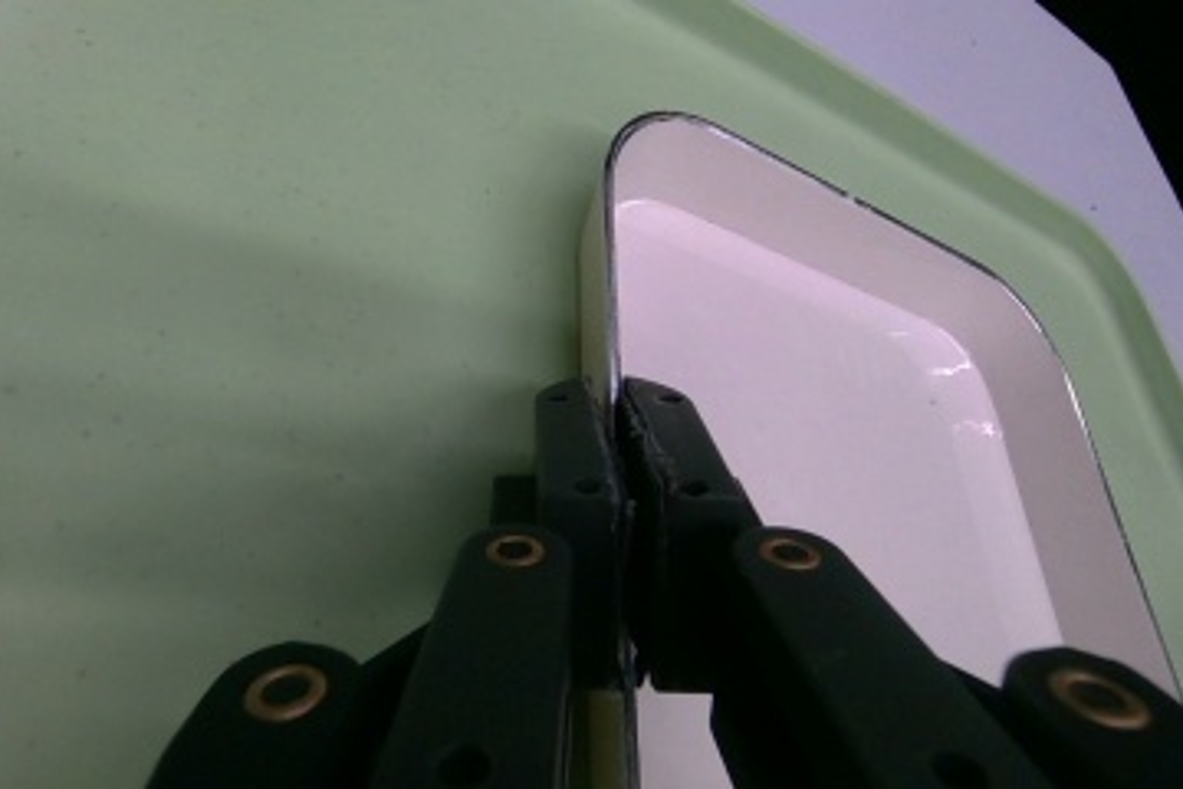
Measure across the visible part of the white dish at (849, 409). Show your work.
Actual size ≈ 15.8 cm
Edges: (608, 188), (1149, 605)
Size in pixels = sqrt((1149 - 608)^2 + (605 - 188)^2) = 683 px
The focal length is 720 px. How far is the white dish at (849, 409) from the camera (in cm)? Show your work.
Depth = focal length * actual size / size in pixels = 720 * 15.8 / 683 = 16.7 cm
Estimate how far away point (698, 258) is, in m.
0.161
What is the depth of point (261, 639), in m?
0.087
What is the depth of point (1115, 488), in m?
0.231
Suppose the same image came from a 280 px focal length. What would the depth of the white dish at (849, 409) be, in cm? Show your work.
Depth = focal length * actual size / size in pixels = 280 * 15.8 / 683 = 6.5 cm
